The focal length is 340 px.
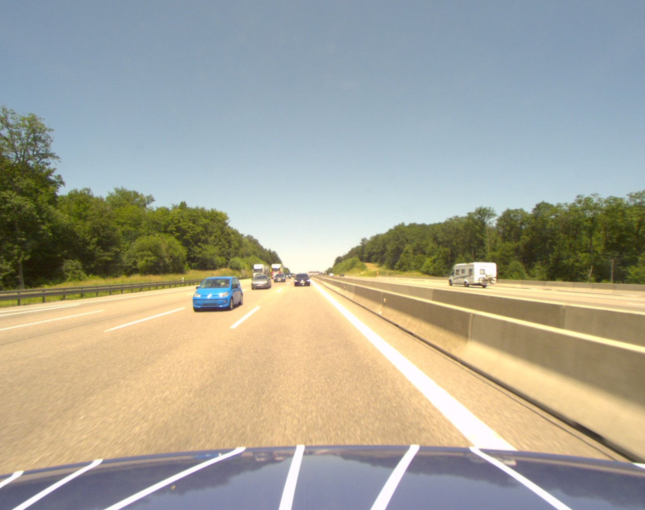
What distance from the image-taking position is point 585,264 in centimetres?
6751

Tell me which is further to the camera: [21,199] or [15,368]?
[21,199]

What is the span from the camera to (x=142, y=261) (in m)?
68.7

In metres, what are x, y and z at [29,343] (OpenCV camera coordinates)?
(-7.76, 2.33, 8.24)

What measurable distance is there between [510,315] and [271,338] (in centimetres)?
548

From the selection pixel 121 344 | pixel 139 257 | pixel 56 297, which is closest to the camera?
pixel 121 344

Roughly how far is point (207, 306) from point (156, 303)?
799 cm

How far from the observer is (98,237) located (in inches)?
2165

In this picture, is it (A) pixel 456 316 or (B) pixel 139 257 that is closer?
(A) pixel 456 316

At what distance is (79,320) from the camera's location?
41.2 ft

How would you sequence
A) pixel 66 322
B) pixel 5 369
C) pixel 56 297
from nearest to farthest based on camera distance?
pixel 5 369 < pixel 66 322 < pixel 56 297

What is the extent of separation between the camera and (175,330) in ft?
32.1

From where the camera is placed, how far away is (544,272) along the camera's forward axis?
8109 centimetres

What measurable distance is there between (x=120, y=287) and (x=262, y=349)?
29351mm

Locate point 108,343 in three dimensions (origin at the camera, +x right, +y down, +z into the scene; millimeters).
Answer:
(-5502, 2259, 8098)

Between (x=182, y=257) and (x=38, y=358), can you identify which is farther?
(x=182, y=257)

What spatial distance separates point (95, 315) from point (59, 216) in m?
51.5

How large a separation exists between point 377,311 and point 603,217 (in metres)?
71.7

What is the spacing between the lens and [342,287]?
22.8 m

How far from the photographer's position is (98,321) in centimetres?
1210

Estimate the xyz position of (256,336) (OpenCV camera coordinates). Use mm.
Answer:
(-1804, 2165, 8633)

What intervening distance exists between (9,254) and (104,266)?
1544cm

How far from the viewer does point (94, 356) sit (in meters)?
6.84
